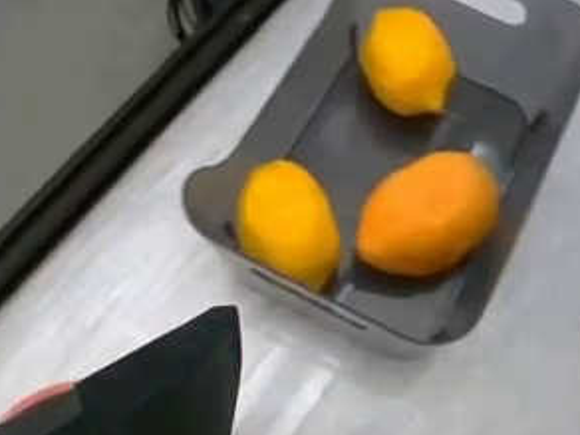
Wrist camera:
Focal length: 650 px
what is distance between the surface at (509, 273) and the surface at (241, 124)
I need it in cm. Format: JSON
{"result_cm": 17.7}
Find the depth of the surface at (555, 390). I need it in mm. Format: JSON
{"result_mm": 318}
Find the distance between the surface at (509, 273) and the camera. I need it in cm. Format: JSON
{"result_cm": 34.3}
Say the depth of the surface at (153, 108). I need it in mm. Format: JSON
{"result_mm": 379}
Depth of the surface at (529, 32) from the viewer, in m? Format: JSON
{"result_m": 0.339}
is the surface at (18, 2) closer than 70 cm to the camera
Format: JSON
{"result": false}
